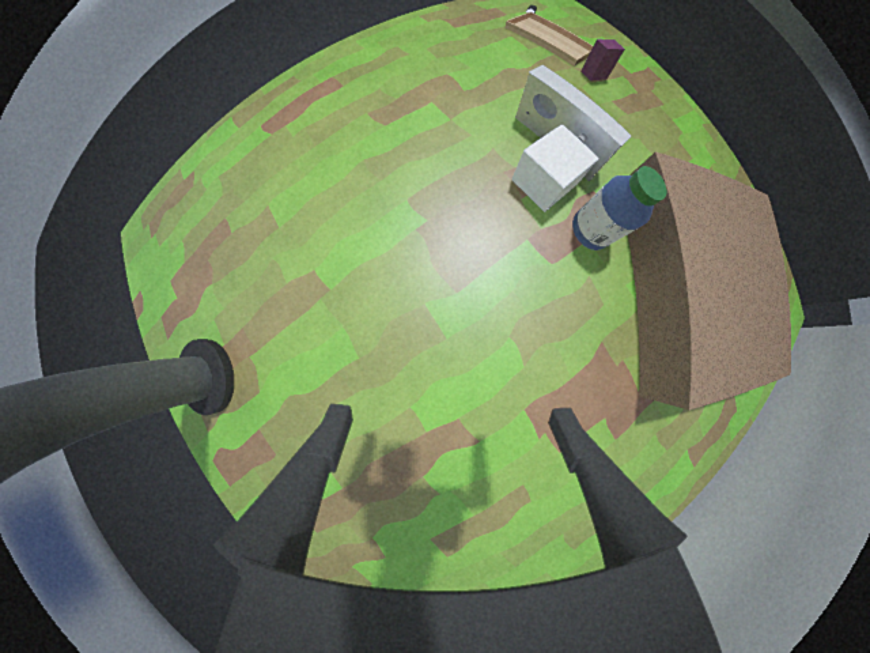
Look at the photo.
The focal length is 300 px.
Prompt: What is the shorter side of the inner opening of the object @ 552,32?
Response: 2.8 in.

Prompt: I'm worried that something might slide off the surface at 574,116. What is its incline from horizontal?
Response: 89°.

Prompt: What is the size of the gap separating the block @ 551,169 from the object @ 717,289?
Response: 2.2 in.

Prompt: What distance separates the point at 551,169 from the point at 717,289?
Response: 7.8 in.

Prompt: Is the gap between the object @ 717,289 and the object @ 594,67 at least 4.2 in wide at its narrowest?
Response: Yes.

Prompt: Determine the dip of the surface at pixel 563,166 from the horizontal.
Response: 0°.

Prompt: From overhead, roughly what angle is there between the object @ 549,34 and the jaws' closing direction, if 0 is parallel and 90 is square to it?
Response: 41°.

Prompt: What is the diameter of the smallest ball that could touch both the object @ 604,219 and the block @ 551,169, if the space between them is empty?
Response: 0.9 in.

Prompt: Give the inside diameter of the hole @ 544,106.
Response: 1.2 in.

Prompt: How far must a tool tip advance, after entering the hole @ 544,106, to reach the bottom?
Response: 0.5 in.

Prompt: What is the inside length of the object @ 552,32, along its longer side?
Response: 5.0 in.

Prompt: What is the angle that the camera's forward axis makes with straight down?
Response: 3°.

